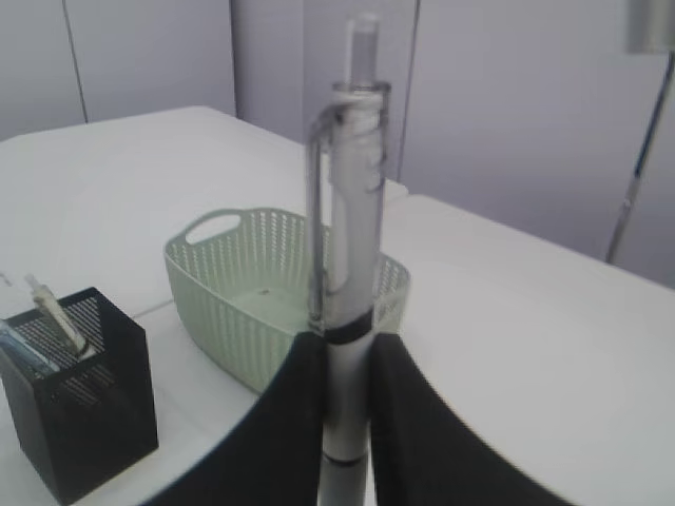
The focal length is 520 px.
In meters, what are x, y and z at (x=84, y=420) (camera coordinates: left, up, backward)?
(0.160, -0.117, -0.332)

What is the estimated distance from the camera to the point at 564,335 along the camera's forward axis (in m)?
0.546

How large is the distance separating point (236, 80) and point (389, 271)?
3.272 ft

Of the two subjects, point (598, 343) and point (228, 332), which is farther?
point (598, 343)

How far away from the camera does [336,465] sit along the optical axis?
115 mm

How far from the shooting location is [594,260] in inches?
27.35

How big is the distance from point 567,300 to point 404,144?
49.2 cm

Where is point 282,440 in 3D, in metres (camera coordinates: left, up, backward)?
(0.008, -0.030, -0.076)

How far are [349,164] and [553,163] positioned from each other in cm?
81.8

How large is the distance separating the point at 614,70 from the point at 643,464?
0.546 metres

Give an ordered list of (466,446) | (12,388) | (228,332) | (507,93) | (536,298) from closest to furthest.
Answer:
(466,446) < (12,388) < (228,332) < (536,298) < (507,93)

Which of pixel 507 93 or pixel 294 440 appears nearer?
pixel 294 440

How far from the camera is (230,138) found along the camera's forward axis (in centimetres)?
102.9

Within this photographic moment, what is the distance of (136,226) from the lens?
68.9 centimetres

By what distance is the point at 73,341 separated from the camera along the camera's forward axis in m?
0.355

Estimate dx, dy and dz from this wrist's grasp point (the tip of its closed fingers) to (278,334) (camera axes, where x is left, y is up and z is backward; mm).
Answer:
(45, -41, -259)

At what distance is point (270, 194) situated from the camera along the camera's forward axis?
0.808 meters

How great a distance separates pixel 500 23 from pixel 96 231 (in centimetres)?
66.8

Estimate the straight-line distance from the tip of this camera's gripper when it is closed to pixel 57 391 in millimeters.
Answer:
260

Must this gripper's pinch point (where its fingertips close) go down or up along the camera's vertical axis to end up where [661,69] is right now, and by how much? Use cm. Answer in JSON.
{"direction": "up", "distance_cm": 25.4}

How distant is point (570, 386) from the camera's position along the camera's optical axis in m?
0.480

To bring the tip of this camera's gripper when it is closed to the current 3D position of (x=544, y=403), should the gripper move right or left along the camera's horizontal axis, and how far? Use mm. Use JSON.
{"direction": "right", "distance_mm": 179}

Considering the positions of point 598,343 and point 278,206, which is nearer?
point 598,343

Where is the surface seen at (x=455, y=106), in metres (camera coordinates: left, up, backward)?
(-0.205, 0.226, -0.913)

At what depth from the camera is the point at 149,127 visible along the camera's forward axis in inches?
41.44

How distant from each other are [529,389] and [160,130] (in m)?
0.854

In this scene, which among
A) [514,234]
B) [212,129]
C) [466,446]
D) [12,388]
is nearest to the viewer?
[466,446]
